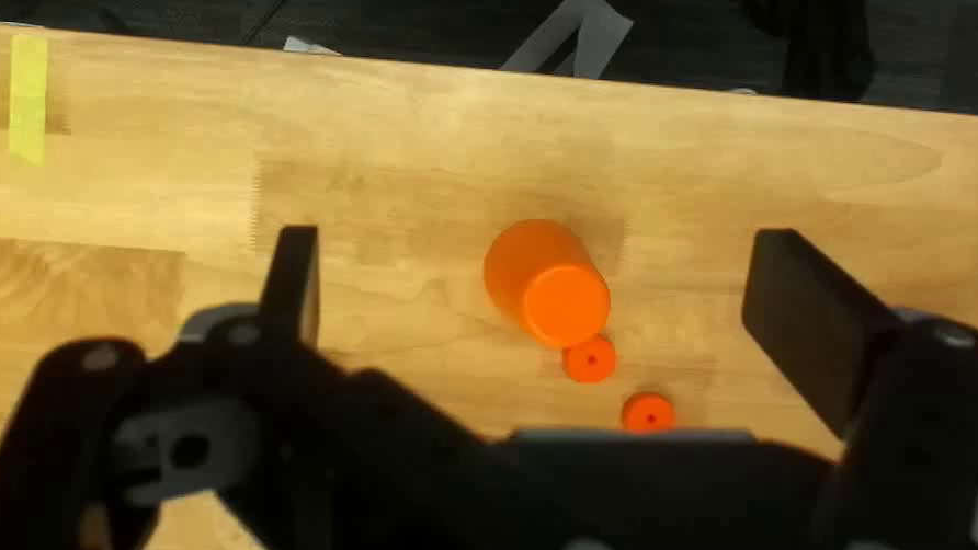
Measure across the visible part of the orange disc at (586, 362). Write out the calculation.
True size ~ 3.9 cm
Opposite edges: (564, 371), (614, 352)
Size in the image = sqrt((614 - 564)**2 + (371 - 352)**2) = 53 px
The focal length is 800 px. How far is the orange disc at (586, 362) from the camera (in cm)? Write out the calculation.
Depth = focal length * true size / size in the image = 800 * 3.9 / 53 = 58.9 cm
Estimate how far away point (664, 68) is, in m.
1.358
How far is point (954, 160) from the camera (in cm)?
58.6
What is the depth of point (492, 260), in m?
0.573
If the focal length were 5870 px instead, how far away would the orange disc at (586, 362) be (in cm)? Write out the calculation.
Depth = focal length * true size / size in the image = 5870 * 3.9 / 53 = 431.9 cm
